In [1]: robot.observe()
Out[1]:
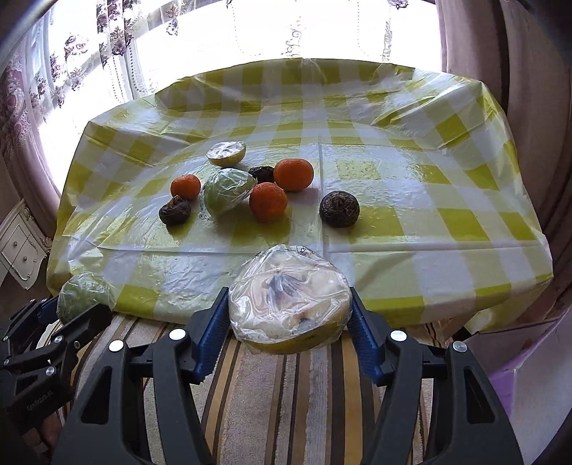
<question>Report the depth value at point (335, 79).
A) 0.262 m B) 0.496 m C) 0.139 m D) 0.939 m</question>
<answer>B</answer>
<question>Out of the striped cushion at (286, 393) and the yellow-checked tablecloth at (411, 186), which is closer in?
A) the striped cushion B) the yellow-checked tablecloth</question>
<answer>A</answer>
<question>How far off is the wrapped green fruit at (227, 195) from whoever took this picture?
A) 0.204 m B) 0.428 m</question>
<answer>A</answer>
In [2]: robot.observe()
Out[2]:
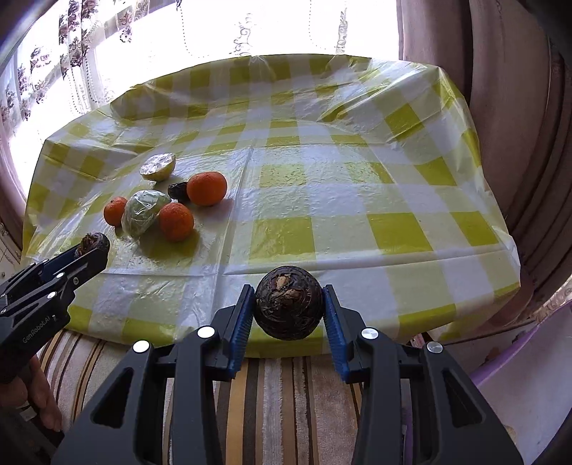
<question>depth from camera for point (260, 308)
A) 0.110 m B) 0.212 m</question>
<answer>A</answer>
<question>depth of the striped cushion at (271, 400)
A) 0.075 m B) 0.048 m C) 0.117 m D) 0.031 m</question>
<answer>C</answer>
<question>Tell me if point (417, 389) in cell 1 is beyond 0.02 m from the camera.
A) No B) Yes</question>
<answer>B</answer>
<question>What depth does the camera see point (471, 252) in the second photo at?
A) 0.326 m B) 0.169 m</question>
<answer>B</answer>
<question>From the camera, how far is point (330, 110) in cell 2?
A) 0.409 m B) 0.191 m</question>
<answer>A</answer>
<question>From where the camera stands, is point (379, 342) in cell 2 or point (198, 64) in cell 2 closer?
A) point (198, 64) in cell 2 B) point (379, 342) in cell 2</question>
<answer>B</answer>
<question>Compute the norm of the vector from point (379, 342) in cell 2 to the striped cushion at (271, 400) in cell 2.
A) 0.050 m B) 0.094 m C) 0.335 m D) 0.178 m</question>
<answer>B</answer>
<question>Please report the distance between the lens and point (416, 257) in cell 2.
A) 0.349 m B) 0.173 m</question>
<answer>B</answer>
